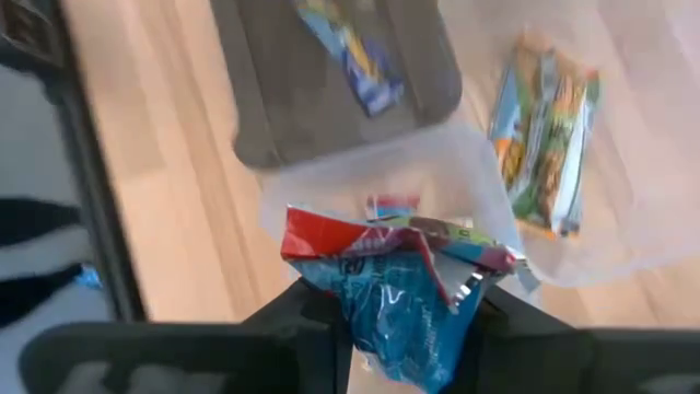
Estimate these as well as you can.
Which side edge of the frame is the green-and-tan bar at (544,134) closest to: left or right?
right
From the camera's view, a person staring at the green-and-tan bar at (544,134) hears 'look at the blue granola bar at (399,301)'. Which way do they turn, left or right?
left
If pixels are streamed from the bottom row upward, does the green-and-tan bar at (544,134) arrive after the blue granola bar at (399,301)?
yes
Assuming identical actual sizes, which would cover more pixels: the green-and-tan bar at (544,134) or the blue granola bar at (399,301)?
the blue granola bar
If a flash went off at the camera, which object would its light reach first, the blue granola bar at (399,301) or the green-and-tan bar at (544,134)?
the blue granola bar
